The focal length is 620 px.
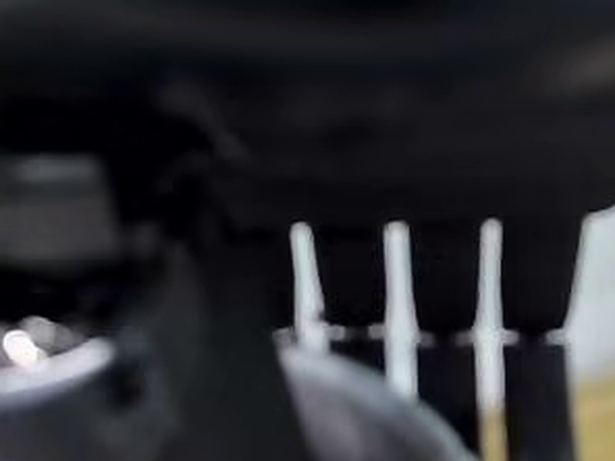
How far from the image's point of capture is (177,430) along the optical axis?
0.203 ft

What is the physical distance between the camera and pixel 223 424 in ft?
0.217

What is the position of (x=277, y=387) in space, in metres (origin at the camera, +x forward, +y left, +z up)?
(0.074, 0.004, -0.018)

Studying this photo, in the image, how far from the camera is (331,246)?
121 mm

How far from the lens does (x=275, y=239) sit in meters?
0.116

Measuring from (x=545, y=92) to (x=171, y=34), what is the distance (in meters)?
0.029

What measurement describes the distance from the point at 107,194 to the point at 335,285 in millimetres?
70

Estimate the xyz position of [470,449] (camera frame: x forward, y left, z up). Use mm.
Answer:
(121, -33, -45)

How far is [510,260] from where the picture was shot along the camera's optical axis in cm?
11.6

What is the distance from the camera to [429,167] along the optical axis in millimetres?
62

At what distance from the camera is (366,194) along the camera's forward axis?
0.068 meters

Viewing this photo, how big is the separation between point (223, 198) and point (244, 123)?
1.4 cm

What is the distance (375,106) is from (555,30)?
1.5 centimetres

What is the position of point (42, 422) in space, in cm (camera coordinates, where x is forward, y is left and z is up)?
(5.6, 2.2, -1.6)

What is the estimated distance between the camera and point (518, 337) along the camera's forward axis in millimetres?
126

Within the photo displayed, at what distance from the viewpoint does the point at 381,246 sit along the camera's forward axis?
0.398 feet
